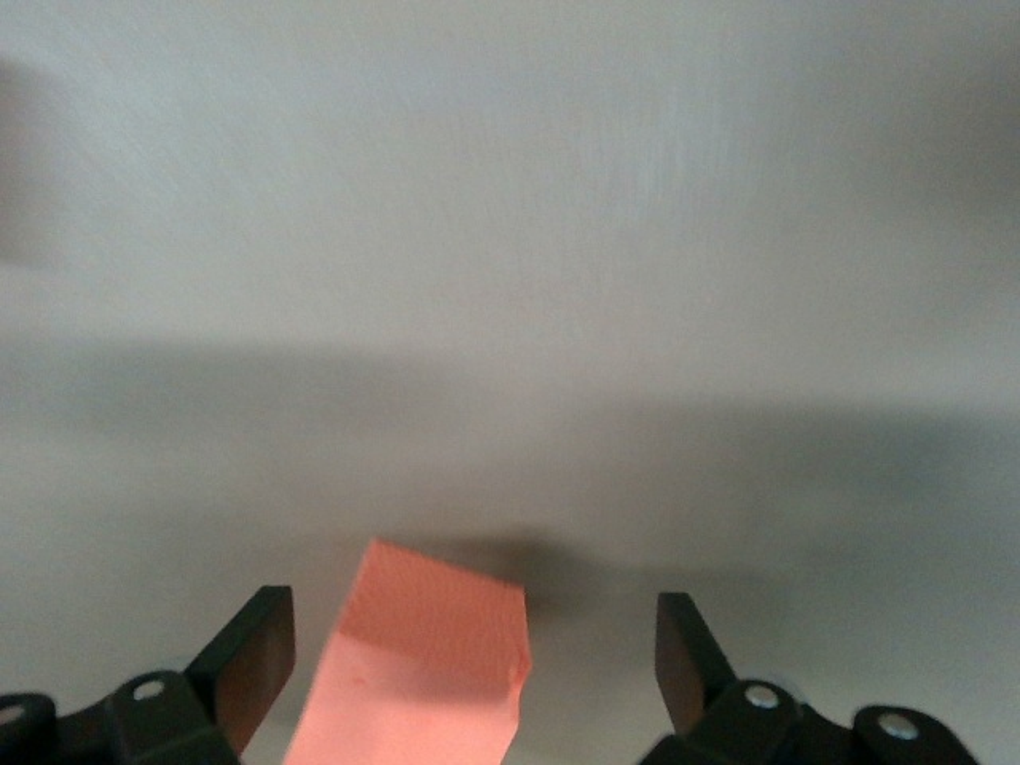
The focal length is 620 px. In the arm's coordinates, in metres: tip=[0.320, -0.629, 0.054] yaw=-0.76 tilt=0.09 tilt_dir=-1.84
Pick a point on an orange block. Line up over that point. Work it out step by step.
Orange block: pixel (426, 657)
Where the gripper would land: (478, 569)
Error right in the image: about -0.013 m
Error up in the image: about -0.004 m
Image right, in the arm's axes = (cos(yaw), sin(yaw)) = (cos(-0.76), sin(-0.76)) = (0.725, -0.689)
Image up, in the arm's axes = (-sin(yaw), cos(yaw)) = (0.689, 0.725)
Move = error right * image right + error up * image up = -0.013 * (0.725, -0.689) + (-0.004) * (0.689, 0.725) = (-0.012, 0.006) m
Goal = tip + move = (0.320, -0.629) + (-0.012, 0.006) = (0.308, -0.623) m
Length of the move = sqrt((-0.012)^2 + 0.006^2) = 0.013 m
Already lined up (within 0.02 m)? 0.013 < 0.02, so yes
